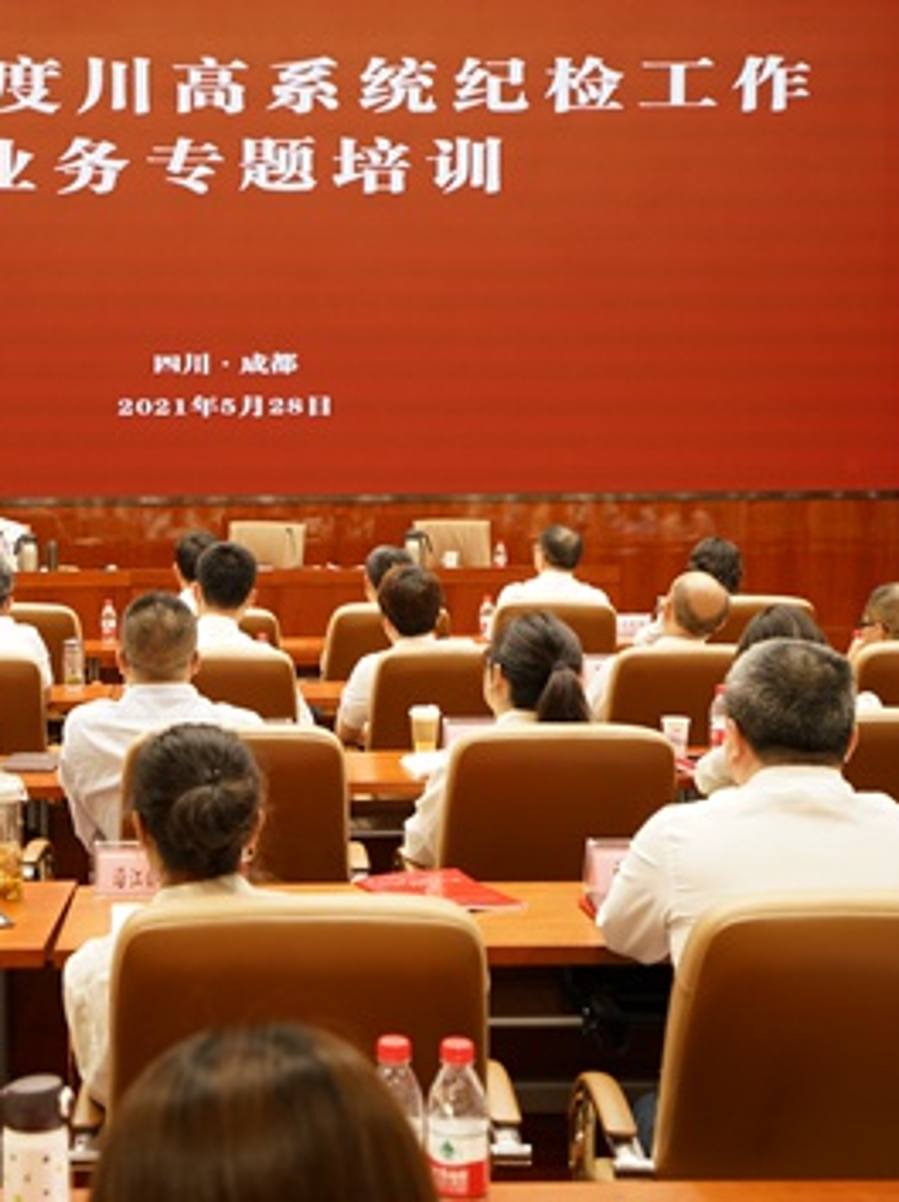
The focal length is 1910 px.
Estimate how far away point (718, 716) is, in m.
4.74
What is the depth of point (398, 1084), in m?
1.98
